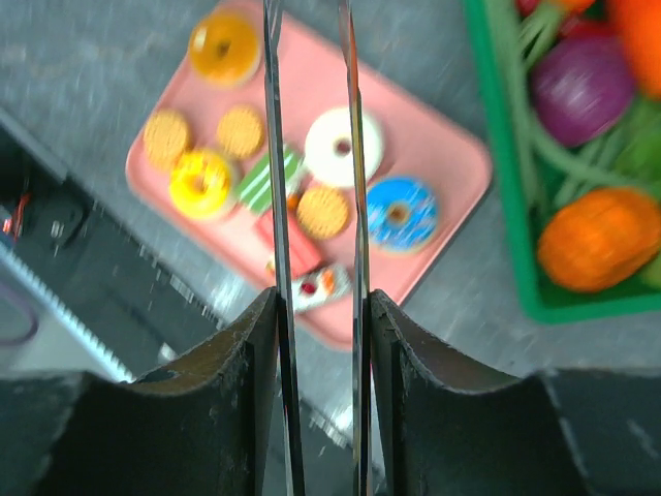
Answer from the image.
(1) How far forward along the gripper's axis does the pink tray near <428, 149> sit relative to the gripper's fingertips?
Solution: 0.213 metres
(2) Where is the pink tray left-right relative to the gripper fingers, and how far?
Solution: right: 0.093 metres
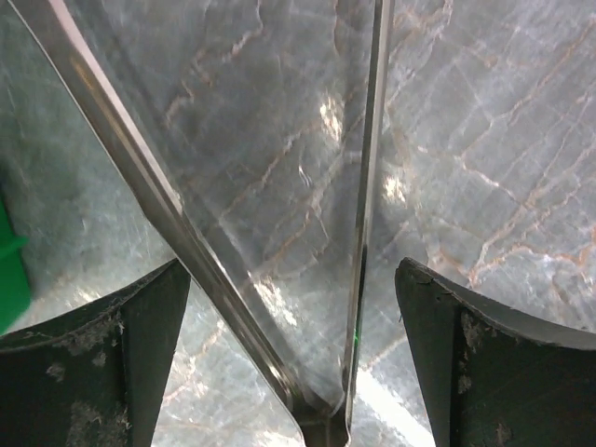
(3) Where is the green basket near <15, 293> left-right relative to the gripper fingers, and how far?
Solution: left: 0.107 metres
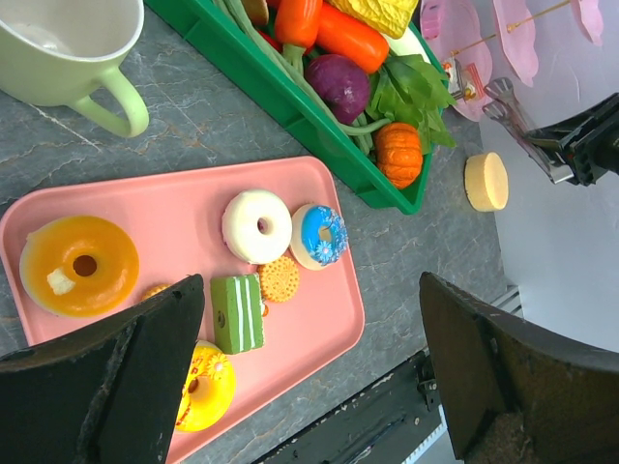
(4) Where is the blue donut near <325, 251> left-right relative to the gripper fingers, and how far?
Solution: right: 0.013 metres
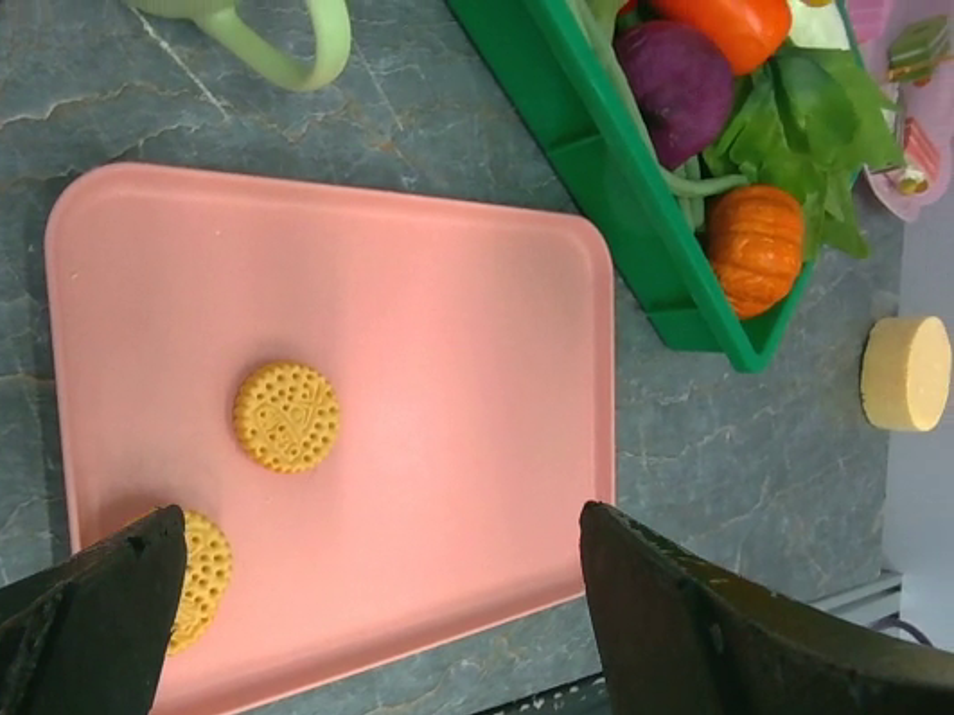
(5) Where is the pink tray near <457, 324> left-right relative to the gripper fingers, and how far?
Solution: right: 0.037 metres
